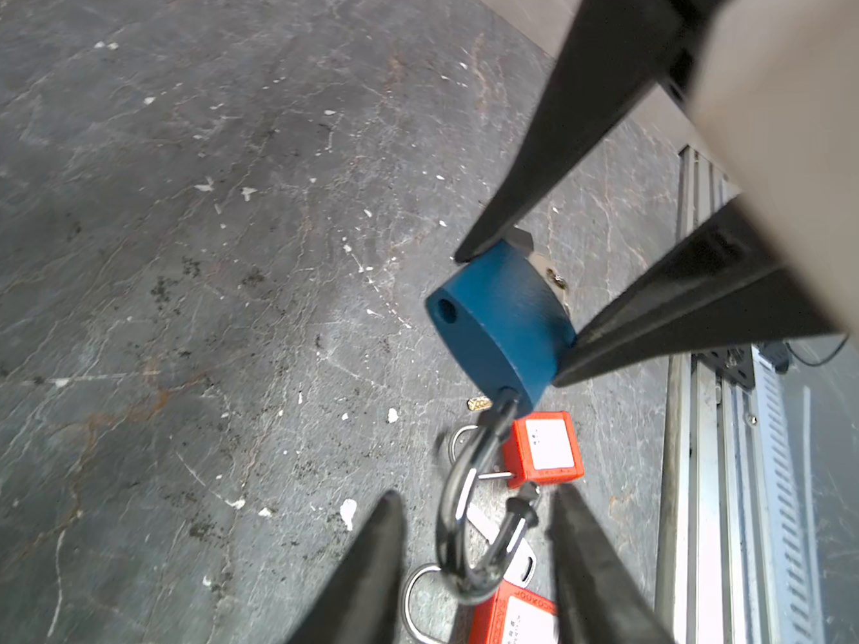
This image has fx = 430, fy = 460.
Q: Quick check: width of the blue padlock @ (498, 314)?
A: 3.5 centimeters
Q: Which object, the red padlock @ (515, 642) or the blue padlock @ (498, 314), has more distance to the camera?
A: the red padlock
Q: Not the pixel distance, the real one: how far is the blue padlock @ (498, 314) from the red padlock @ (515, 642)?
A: 18.2 centimeters
